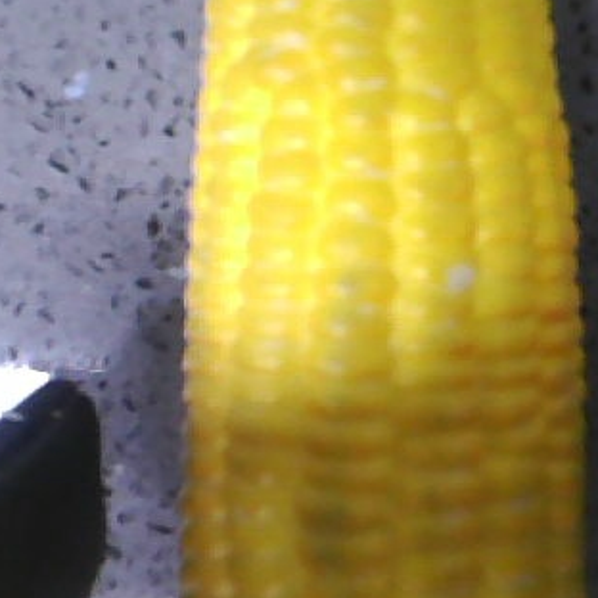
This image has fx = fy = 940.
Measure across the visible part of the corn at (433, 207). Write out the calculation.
Real span: about 4.2 cm
Edges: (192, 207), (574, 207)
Span in the image = 574 - 192 = 382 px
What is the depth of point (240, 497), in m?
0.10
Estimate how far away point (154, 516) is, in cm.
13.9
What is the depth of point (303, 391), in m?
0.09
